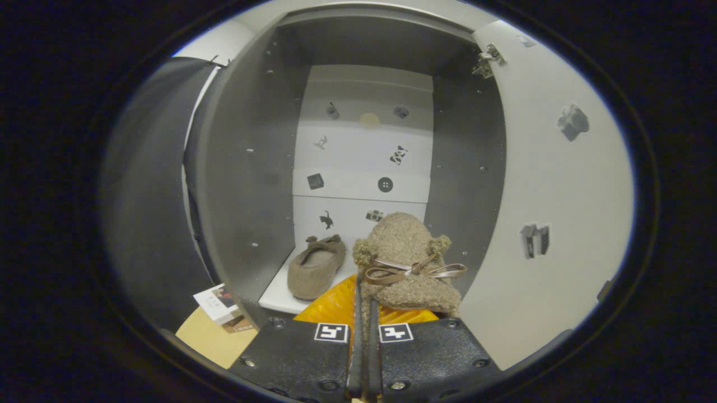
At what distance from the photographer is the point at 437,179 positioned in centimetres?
41.0

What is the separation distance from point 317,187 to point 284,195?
0.093 meters

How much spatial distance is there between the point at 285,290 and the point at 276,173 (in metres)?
0.256

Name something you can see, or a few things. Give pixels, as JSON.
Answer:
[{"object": "fuzzy moccasin", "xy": [405, 263]}, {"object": "open shoe cabinet", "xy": [246, 167]}]

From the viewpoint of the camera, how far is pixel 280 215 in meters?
0.368

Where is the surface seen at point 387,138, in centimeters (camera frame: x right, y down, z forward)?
(6.0, -20.6, 43.4)

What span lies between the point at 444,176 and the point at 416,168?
0.099 m

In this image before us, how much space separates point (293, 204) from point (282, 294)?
0.265 meters

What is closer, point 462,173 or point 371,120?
point 462,173

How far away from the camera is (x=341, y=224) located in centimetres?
47.4

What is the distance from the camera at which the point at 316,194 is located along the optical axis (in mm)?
452

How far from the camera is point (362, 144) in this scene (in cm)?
43.4

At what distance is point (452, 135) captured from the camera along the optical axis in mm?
329

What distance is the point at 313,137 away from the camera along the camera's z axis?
1.377 ft

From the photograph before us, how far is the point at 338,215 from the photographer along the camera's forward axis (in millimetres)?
468

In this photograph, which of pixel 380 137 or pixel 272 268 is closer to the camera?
pixel 272 268

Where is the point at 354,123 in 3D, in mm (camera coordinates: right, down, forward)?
(-22, -247, 420)
